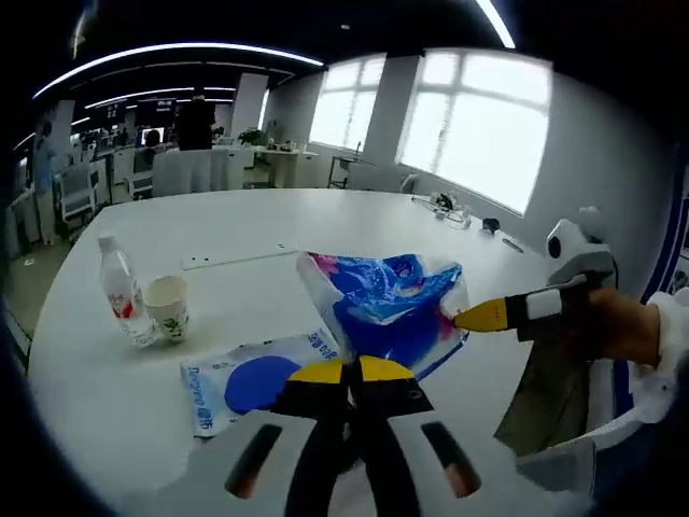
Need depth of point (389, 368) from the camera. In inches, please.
3.9
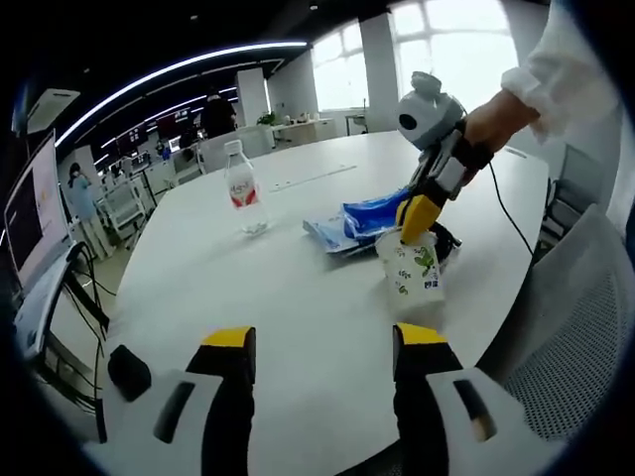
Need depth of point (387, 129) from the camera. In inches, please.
109.0
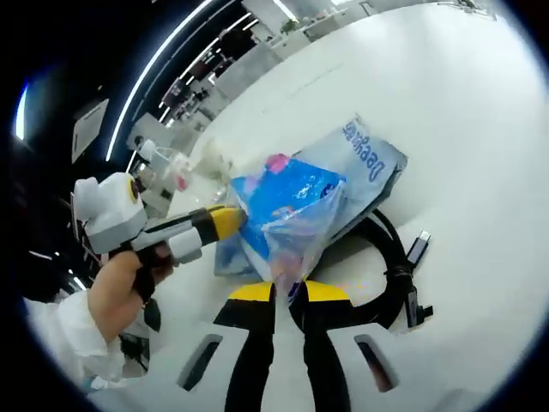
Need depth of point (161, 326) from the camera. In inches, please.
10.4
